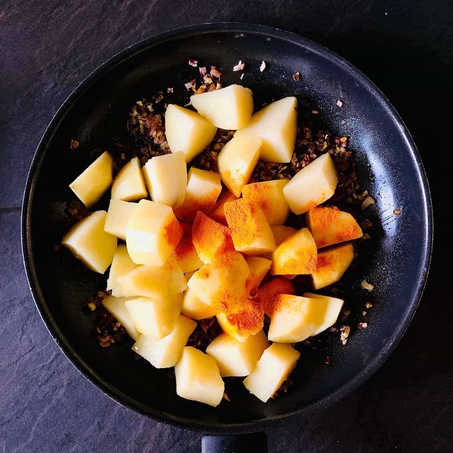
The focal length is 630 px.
What is the true length of the pale potato cube at pixel (153, 281), not its size in pixels, in metres? -> 0.043 metres.
What's the actual width across the non-stick pan surface at pixel (374, 172), in metres? -> 0.281 metres.
What's the depth to the pale potato cube at pixel (153, 281), in metres? -> 0.416 metres.
What width must the gripper clear to close on the potato cube with orange spice at pixel (152, 233), in metres? -> 0.036 metres.
Report the depth value at the non-stick pan surface at pixel (374, 172). (in metres) -> 0.455 metres.
